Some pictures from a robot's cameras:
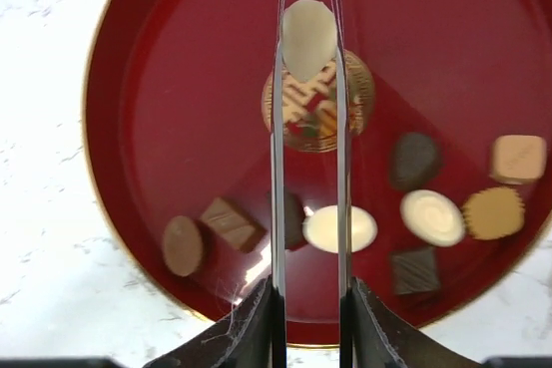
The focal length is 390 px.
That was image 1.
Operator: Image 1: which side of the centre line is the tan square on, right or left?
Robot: Right.
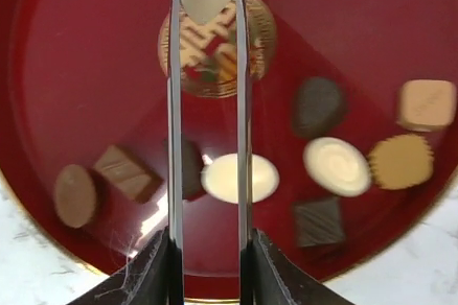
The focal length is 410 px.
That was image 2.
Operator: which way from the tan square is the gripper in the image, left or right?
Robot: Left.
